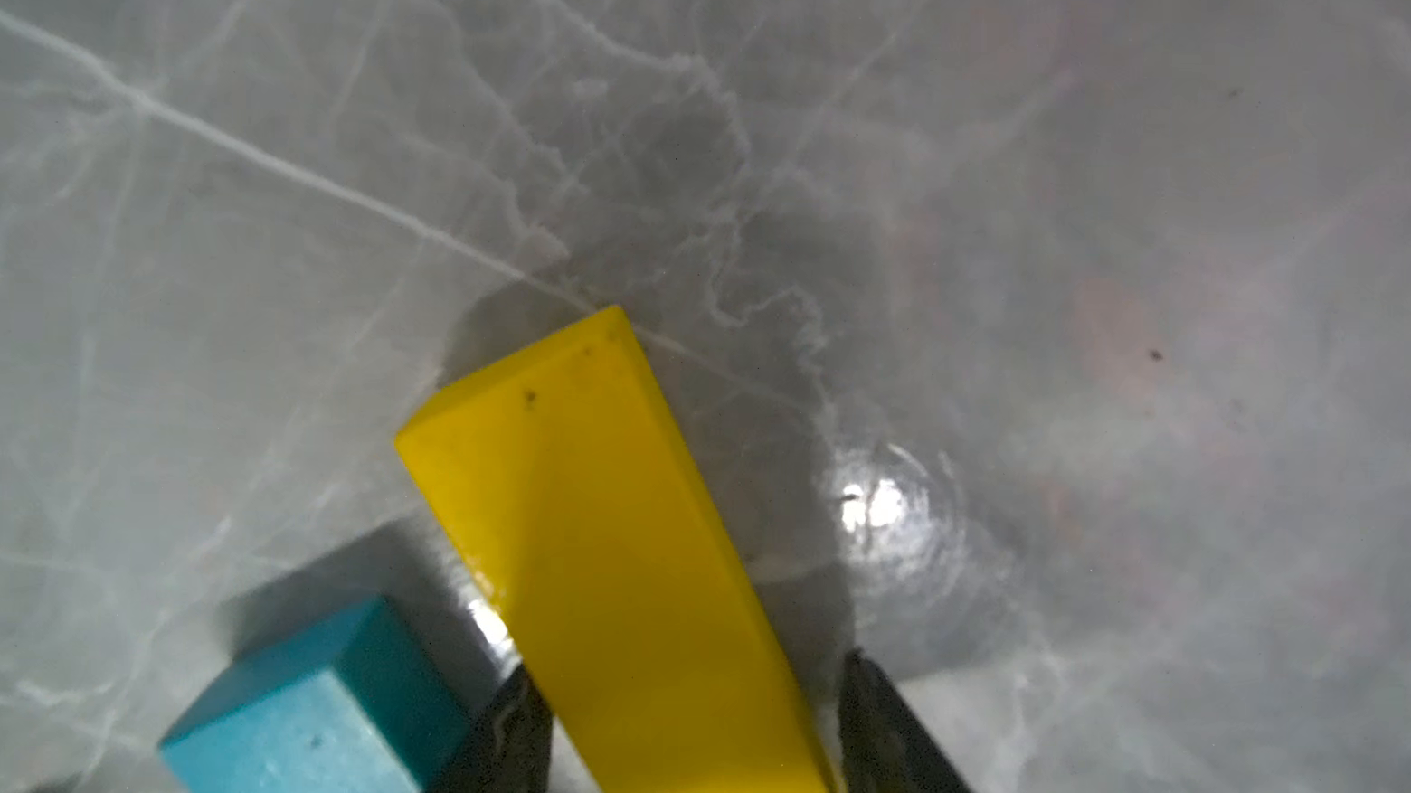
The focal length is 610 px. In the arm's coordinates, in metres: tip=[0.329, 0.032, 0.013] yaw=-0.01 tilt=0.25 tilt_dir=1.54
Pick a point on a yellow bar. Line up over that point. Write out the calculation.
Yellow bar: pixel (610, 563)
Going straight down, the gripper lands at: (675, 698)
Error right in the picture ~ -0.008 m
Error up in the picture ~ 0.030 m
Picture right, in the arm's axes = (cos(yaw), sin(yaw)) = (cos(-0.01), sin(-0.01)) = (1.000, -0.010)
Picture up, in the arm's axes = (-sin(yaw), cos(yaw)) = (0.010, 1.000)
Move = error right * picture right + error up * picture up = -0.008 * (1.000, -0.010) + 0.030 * (0.010, 1.000) = (-0.008, 0.030) m
New position = tip + move = (0.329, 0.032) + (-0.008, 0.030) = (0.321, 0.062) m
Distance to move = sqrt((-0.008)**2 + 0.030**2) = 0.031 m
Lined up to begin with (within 0.02 m)? 0.031 >= 0.02, so no
